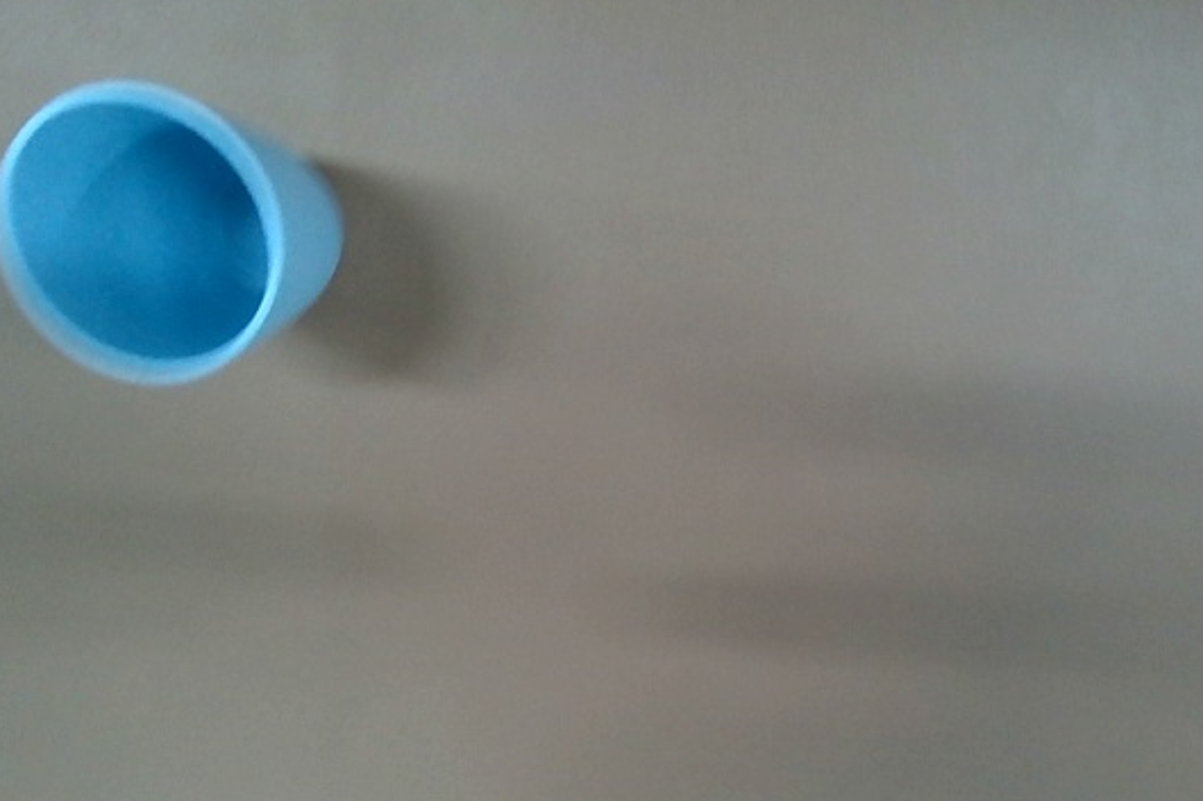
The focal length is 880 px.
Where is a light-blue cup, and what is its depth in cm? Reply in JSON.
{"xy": [162, 237], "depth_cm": 31.1}
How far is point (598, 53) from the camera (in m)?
0.329
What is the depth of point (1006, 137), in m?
0.344
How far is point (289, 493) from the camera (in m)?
0.380
